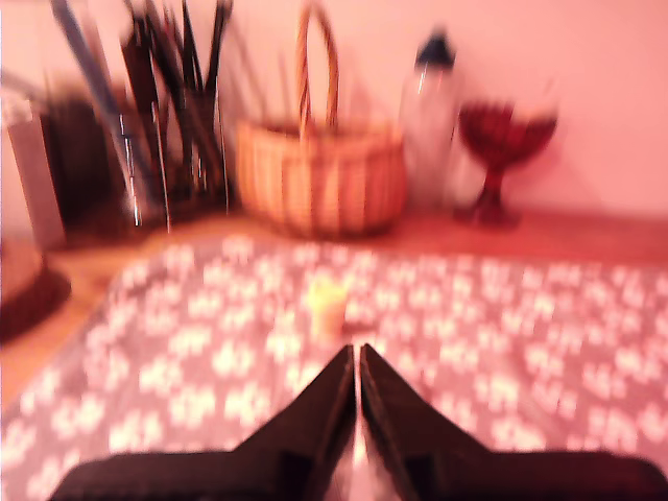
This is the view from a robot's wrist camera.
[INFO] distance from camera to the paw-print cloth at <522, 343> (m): 0.408
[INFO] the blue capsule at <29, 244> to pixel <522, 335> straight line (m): not found
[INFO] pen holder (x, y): <157, 126>
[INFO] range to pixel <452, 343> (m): 0.404
